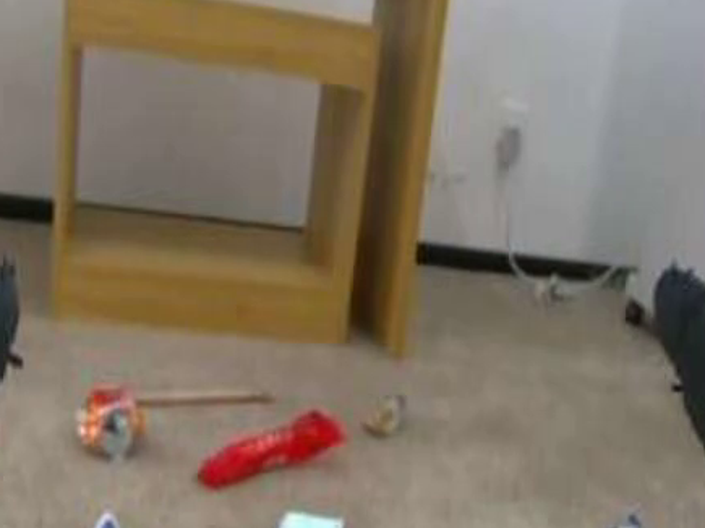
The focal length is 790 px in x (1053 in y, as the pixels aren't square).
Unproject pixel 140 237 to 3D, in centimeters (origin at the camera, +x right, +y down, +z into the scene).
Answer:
(-45.8, -4.3, 161.2)

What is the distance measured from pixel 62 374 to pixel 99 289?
226 mm

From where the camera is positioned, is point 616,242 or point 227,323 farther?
point 616,242

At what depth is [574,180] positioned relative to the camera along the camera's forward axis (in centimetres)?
234.3

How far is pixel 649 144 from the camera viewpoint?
2.383m

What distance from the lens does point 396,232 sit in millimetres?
1558

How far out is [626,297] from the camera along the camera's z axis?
2345 millimetres

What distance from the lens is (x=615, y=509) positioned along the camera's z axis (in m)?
1.203

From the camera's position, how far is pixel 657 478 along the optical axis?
1332 mm

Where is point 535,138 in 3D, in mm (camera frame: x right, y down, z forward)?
(513, -268, 2284)

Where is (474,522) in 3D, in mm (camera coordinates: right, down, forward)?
(165, 272, 1089)

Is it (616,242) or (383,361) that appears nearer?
(383,361)

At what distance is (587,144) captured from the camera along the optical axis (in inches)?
91.76

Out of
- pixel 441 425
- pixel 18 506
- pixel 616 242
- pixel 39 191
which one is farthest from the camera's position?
pixel 616 242

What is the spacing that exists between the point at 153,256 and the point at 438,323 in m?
0.677

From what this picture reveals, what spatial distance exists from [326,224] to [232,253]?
20.7 cm

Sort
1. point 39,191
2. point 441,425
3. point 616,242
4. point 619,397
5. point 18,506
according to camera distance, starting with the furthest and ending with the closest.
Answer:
point 616,242 > point 39,191 > point 619,397 > point 441,425 > point 18,506

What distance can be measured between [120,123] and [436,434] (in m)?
1.093

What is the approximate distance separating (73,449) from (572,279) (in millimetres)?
1708

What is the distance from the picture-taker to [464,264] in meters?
2.282

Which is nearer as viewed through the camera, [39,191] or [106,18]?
[106,18]

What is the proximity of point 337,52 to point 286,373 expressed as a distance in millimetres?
465

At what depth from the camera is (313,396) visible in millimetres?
1334
